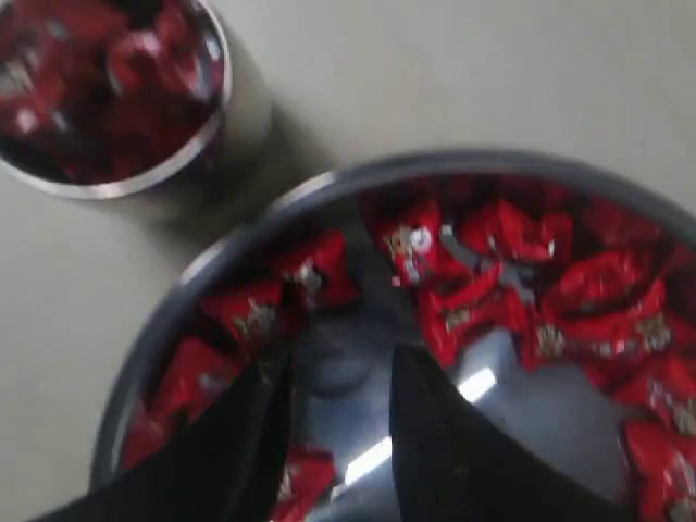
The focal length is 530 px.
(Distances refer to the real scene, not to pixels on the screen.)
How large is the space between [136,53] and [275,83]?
0.265 feet

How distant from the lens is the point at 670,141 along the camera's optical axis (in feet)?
0.687

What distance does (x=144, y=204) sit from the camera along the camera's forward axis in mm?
146

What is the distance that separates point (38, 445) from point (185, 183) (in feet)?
0.454

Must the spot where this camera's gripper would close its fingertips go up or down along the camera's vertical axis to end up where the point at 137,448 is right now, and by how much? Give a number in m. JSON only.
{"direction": "down", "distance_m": 0.036}

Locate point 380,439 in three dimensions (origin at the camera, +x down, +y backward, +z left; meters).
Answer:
(0.077, -0.207, -0.013)

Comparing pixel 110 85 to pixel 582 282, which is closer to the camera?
pixel 110 85

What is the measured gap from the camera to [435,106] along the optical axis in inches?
8.31

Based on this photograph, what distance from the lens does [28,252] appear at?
0.692 ft

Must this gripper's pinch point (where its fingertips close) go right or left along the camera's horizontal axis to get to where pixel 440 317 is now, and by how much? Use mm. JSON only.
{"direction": "right", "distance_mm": 35}

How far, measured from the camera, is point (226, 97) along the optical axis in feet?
0.446

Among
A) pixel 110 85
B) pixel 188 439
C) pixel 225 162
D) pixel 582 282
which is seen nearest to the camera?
pixel 188 439

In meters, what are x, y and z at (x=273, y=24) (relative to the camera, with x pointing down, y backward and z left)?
(-0.085, -0.213, 0.029)

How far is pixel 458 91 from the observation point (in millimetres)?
211

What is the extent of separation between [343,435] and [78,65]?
15.3 centimetres

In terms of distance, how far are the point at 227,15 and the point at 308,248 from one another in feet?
0.330

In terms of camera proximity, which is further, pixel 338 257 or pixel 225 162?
pixel 338 257

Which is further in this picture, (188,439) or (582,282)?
(582,282)

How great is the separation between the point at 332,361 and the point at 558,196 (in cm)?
10.1

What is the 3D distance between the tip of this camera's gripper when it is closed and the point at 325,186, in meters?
0.071

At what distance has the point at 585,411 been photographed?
0.203 metres

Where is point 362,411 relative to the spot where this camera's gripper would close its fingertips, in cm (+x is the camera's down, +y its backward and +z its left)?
(3.4, -8.7, -0.7)

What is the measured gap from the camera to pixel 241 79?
0.148 m

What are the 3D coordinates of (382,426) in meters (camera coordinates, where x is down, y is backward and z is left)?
(0.072, -0.207, -0.014)

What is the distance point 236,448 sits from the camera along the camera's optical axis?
7.5 cm

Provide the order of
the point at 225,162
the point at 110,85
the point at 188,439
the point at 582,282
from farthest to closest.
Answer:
the point at 582,282
the point at 225,162
the point at 110,85
the point at 188,439

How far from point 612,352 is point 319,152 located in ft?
0.423
